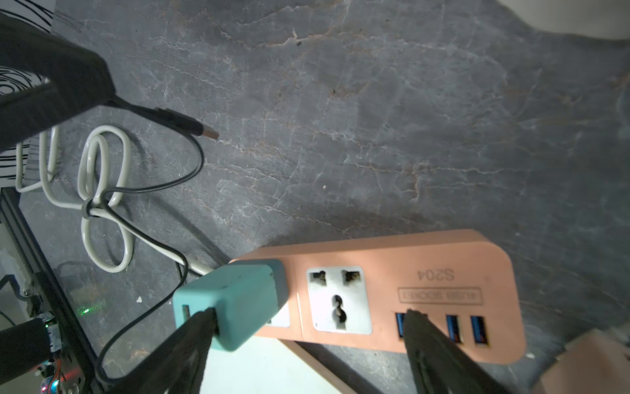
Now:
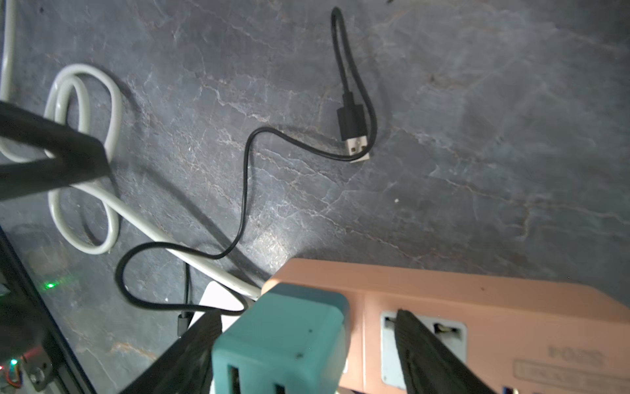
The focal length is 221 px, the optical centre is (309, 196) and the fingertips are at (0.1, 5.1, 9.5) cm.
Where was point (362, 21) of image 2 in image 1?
[283, 60]
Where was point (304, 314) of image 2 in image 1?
[240, 269]
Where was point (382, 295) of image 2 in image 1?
[305, 255]
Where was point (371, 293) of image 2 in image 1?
[298, 256]
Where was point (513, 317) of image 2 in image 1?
[390, 253]
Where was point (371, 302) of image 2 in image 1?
[298, 263]
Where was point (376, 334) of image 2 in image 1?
[305, 288]
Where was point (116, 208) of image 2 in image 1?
[129, 229]
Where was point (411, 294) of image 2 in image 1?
[323, 251]
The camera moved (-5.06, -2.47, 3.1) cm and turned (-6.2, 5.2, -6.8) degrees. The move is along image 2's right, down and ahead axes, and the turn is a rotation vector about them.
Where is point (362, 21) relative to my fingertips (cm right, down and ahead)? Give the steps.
In image 1: (283, 60)
Lens distortion: small
With the camera's turn undone = (283, 60) rotated by (6.2, -5.2, 6.8) degrees = (279, 19)
Shift in x = 279 - 362 = -83 px
Pixels from centre = 279 - 309 = -30 px
Depth = (focal length * move right - pixels from centre * move ahead) / shift = (221 * (-5.06) - (-30) * 3.1) / (-83) = (-1118.26 - (-93)) / (-83) = -1025.26 / (-83) = 12.4 cm
Right of the camera: about 3.0 cm
Down from the camera: about -9.2 cm
Offset = (right, down, depth) - fingertips = (3.0, -9.2, 12.4) - (0.1, 5.1, 9.5) = (2.9, -14.3, 2.9) cm
Between the fingers? no
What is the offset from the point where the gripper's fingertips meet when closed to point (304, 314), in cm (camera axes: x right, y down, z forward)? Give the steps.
In image 1: (240, 269)
Lens distortion: small
With the camera's turn undone = (240, 269) rotated by (6.2, -5.2, 6.8) degrees = (213, 236)
Shift in x = 213 - 304 = -91 px
Pixels from centre = 213 - 309 = -96 px
Depth = (focal length * move right - pixels from centre * move ahead) / shift = (221 * (-5.06) - (-96) * 3.1) / (-91) = (-1118.26 - (-297.6)) / (-91) = -820.66 / (-91) = 9.0 cm
Right of the camera: about -0.2 cm
Down from the camera: about 4.5 cm
Offset = (right, down, depth) - fingertips = (-0.2, 4.5, 9.0) - (0.1, 5.1, 9.5) = (-0.3, -0.6, -0.5) cm
Between the fingers? yes
